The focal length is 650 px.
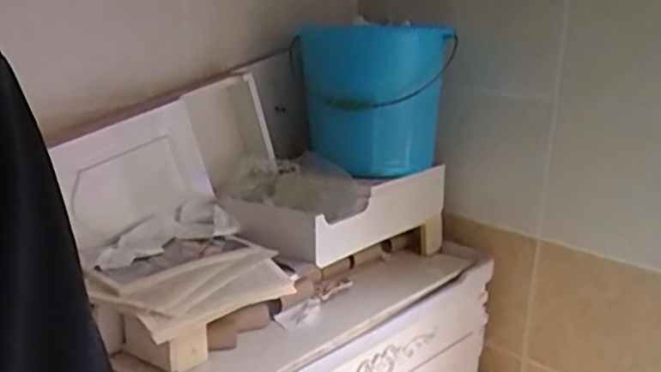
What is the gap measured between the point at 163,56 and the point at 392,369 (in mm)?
791

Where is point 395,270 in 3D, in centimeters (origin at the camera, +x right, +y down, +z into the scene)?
(14.1, 18.4, 142.3)

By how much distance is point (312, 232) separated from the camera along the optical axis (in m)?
1.134

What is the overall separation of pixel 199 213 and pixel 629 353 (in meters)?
0.907

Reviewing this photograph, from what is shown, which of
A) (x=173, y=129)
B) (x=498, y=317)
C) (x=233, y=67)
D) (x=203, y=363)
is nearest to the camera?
(x=203, y=363)

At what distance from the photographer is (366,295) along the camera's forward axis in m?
1.261

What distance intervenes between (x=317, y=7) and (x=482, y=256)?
674mm

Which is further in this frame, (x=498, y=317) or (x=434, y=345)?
(x=498, y=317)

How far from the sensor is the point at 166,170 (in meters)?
1.230

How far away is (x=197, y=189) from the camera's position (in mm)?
1252

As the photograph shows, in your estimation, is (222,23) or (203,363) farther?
(222,23)

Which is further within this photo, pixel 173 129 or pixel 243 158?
pixel 243 158

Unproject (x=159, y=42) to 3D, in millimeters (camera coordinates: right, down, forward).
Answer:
(-357, -300, 1360)

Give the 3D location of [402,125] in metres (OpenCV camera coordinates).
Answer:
(0.150, -0.126, 1.364)

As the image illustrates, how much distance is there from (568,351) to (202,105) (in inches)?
37.25

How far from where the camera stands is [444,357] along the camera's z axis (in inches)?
55.77

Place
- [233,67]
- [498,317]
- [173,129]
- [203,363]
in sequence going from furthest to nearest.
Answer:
1. [498,317]
2. [233,67]
3. [173,129]
4. [203,363]

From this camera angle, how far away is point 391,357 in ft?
4.177

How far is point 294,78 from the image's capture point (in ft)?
4.687

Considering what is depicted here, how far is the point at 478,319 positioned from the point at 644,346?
34.8 cm

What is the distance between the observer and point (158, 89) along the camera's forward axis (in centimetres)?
135.5

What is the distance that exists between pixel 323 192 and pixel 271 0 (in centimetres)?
45.2

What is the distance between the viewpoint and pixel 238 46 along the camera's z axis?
138.8cm
